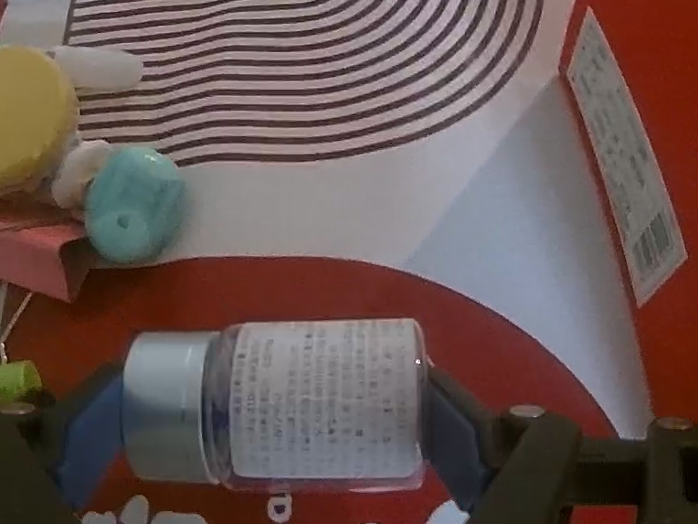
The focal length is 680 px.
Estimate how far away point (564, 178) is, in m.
0.231
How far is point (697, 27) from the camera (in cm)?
14.6
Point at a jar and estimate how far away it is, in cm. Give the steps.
Pixel: (267, 407)
Edges: (273, 323), (277, 489)
Span in pixels = sqrt((277 - 273)^2 + (489 - 323)^2) = 166 px
Real span: about 3.3 cm
Distance = focal length * real span / span in pixels = 680 * 3.3 / 166 = 13.5 cm
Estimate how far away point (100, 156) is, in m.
0.230
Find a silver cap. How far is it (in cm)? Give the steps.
Pixel: (164, 362)
Edges: (169, 480), (170, 332)
Span in pixels = sqrt((170 - 169)^2 + (480 - 332)^2) = 148 px
Real span: about 3.0 cm
Distance = focal length * real span / span in pixels = 680 * 3.0 / 148 = 13.8 cm
